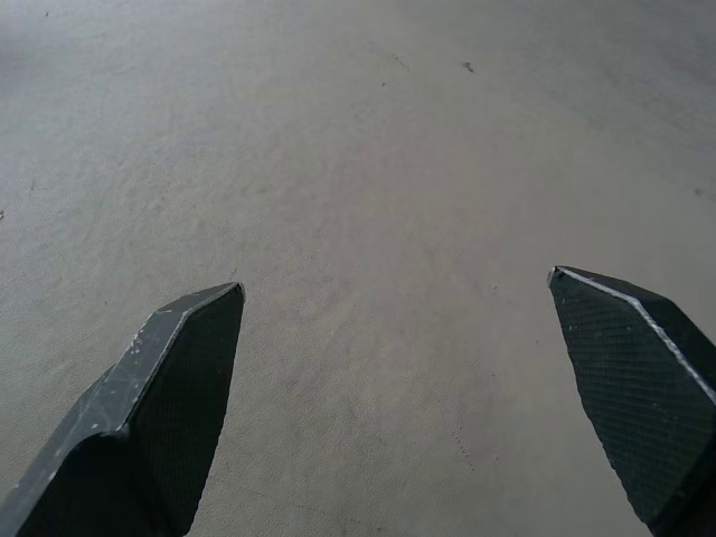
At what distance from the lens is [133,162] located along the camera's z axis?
166 mm

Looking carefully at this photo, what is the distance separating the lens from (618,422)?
0.250ft

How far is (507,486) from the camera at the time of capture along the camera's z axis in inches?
4.68

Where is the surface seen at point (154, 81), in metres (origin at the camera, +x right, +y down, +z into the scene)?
(-0.091, -0.085, 0.195)

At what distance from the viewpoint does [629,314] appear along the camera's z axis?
75 mm

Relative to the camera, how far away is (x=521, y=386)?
0.14 meters

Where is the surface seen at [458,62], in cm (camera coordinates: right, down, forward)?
(5.5, -11.5, 24.1)

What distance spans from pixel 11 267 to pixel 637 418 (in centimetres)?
16.7

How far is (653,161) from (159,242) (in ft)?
0.75

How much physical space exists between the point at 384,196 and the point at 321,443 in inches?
3.84

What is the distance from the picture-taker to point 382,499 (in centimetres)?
11.4

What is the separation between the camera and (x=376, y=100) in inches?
8.32

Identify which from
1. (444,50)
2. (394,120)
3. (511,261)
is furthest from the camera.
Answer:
(444,50)

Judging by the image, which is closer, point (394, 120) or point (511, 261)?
point (511, 261)

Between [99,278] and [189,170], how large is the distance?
54 millimetres

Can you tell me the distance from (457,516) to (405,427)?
26mm

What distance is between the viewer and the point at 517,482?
119 millimetres

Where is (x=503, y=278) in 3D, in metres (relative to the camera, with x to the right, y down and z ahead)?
(0.053, 0.003, 0.161)

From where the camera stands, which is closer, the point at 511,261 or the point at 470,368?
the point at 470,368

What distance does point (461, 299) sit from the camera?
15.3cm

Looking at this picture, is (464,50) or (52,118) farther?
(464,50)

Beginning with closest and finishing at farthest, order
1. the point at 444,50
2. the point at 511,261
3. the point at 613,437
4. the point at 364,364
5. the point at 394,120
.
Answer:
the point at 613,437
the point at 364,364
the point at 511,261
the point at 394,120
the point at 444,50

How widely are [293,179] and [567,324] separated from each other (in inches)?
4.57
